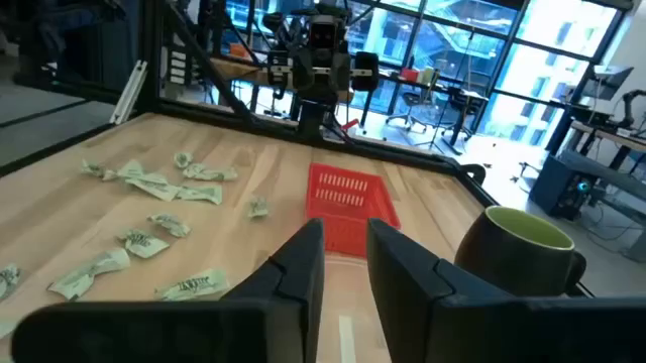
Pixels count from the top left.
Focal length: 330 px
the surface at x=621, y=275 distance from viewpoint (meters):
2.38
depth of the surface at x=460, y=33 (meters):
3.83
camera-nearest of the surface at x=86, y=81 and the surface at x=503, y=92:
surface at x=86, y=81
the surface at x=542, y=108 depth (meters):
4.02
